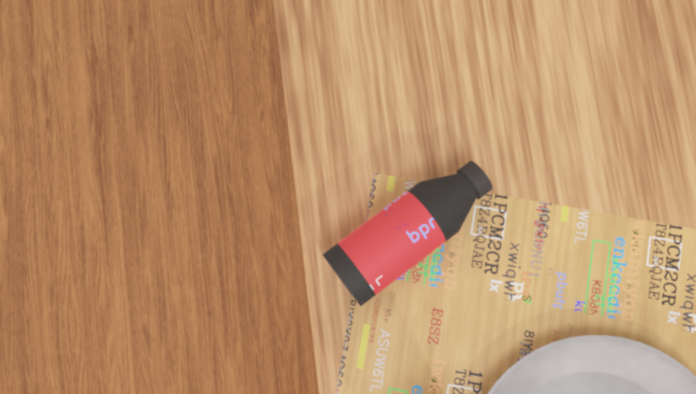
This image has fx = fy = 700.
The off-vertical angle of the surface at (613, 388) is 90 deg.
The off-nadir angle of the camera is 9 deg.
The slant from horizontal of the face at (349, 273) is 1 deg.
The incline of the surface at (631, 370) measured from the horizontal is 24 deg.
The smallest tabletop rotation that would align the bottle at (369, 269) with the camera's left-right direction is 37 deg.
